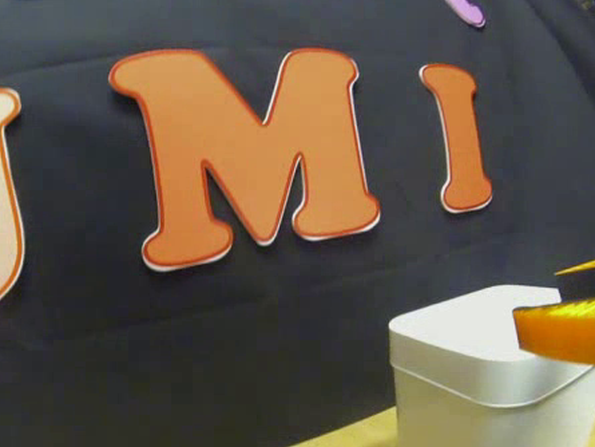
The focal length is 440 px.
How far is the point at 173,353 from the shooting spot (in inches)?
17.21

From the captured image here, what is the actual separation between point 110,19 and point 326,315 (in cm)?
46.4

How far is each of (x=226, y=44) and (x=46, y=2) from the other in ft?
0.691

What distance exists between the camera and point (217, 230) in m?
0.455

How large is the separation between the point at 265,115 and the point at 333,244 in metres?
0.188

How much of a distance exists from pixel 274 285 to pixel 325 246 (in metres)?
0.085

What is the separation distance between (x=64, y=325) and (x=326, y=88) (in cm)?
44.6

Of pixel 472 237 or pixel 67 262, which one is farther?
pixel 472 237

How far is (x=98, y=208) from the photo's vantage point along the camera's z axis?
400mm

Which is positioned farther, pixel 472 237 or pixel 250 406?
pixel 472 237

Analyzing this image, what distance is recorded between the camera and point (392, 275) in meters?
0.581

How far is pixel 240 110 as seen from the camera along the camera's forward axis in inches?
18.31

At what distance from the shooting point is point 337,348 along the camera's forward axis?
53.5cm

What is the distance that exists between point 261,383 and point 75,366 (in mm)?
224

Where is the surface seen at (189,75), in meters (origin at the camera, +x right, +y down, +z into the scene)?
(-0.103, -0.186, 0.438)

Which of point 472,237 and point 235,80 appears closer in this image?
point 235,80

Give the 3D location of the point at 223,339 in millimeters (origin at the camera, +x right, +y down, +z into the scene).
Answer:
(-80, 148, 464)

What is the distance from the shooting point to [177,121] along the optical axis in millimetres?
432

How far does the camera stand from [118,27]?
15.88 inches

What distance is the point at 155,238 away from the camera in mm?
424

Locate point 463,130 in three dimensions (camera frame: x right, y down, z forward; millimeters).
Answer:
(286, -177, 661)
